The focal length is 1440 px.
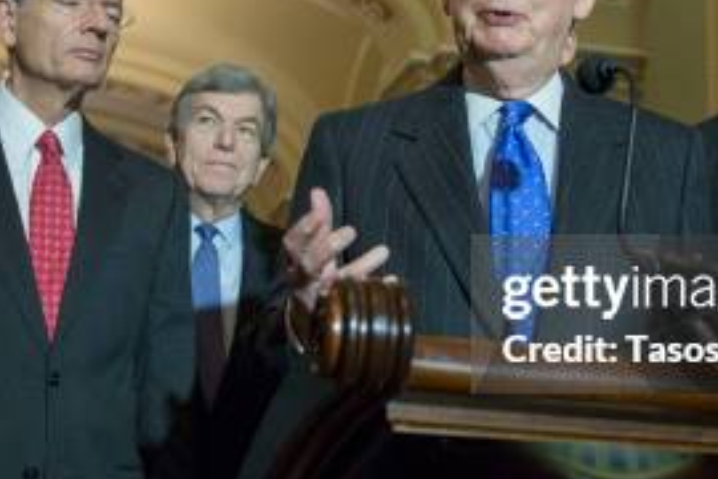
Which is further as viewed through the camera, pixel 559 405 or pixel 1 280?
pixel 1 280

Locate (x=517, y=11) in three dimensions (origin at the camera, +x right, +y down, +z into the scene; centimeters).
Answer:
(19, -28, 176)

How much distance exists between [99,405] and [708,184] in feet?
3.22

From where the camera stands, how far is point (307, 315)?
1.21 metres

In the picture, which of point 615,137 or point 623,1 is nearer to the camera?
point 615,137

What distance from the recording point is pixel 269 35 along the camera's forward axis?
462 inches

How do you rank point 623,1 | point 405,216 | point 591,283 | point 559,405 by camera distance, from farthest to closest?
point 623,1 > point 405,216 > point 591,283 > point 559,405

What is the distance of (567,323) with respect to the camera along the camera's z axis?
123cm

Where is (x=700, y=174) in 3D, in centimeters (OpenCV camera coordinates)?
(42, -8, 179)

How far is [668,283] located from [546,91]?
55cm

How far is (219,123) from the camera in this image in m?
3.18

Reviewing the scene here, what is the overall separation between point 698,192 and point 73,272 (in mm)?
1015

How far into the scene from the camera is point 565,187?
165cm

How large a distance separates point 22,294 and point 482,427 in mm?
1307

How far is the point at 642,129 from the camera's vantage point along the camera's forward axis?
1740mm

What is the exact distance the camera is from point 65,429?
219cm

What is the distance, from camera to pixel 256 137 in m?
3.21

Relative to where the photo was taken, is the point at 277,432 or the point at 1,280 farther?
the point at 1,280

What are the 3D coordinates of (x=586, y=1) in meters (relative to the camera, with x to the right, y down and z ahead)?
(0.30, -0.32, 1.91)

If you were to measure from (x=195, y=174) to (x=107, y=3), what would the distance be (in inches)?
29.2

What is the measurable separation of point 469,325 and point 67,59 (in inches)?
44.4

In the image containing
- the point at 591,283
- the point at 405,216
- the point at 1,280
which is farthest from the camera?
the point at 1,280

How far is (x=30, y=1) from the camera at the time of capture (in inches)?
95.9
